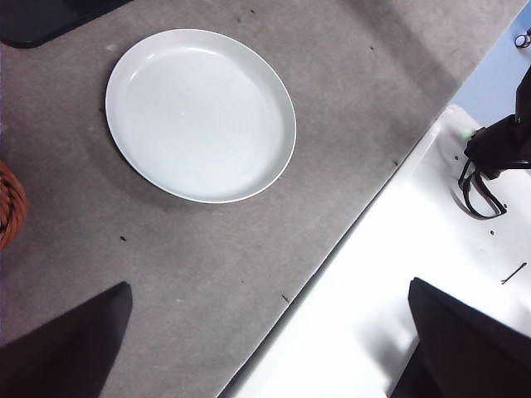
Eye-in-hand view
distance from fingertips to the plate at (200, 113)	29.4 cm
